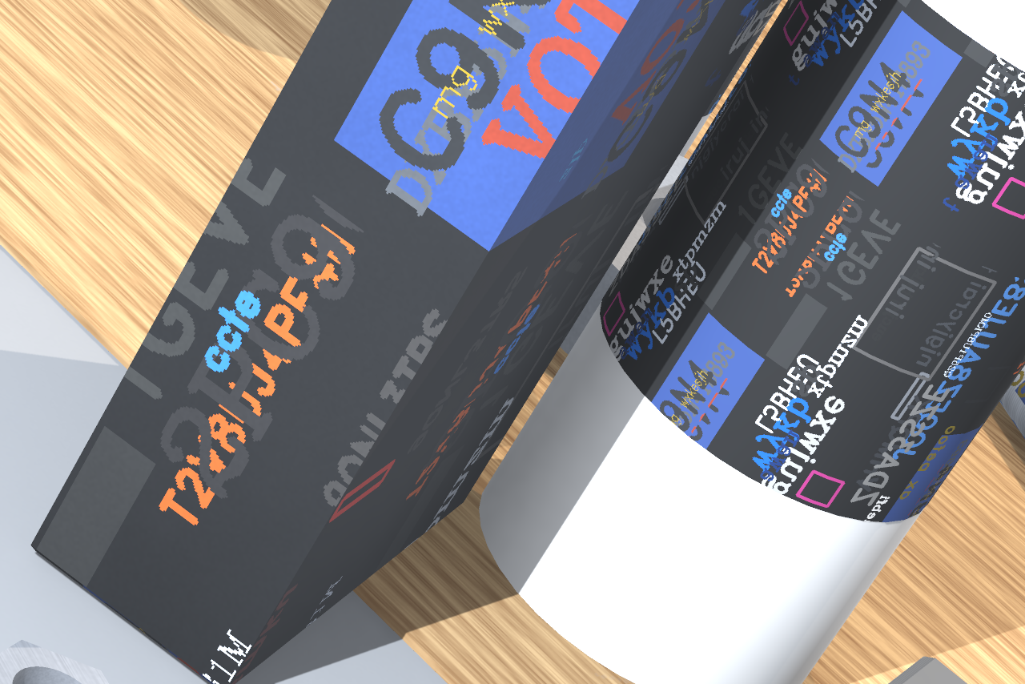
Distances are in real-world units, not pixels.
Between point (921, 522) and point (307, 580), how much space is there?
7.36 inches

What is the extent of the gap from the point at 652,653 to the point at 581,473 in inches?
1.16

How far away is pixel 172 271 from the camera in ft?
1.804

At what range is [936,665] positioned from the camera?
539 millimetres

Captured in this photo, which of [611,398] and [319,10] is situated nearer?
[611,398]

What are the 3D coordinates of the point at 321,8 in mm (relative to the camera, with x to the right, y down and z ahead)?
(-38, -67, 671)

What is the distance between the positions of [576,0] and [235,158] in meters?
0.193

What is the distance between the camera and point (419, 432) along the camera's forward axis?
1.515ft

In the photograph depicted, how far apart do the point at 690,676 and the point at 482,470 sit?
0.047 m

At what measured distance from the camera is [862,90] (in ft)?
1.565

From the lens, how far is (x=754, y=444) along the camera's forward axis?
49.6 cm

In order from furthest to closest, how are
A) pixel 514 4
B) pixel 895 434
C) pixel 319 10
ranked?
pixel 319 10 → pixel 895 434 → pixel 514 4

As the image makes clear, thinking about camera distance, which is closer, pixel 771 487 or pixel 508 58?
pixel 508 58

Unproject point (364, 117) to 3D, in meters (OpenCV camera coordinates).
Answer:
(-0.019, -0.029, 0.427)

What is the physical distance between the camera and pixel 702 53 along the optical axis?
46.8 cm

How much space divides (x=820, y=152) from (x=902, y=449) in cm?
4.8

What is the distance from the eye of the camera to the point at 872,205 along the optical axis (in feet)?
1.573

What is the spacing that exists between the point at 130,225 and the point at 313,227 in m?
0.128

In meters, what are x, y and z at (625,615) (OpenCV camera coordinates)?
(0.017, 0.042, 0.511)

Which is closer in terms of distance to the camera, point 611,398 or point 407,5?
point 407,5

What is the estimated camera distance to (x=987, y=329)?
49.0 centimetres

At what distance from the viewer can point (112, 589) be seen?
460mm

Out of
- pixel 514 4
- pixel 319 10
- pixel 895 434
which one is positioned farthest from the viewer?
pixel 319 10
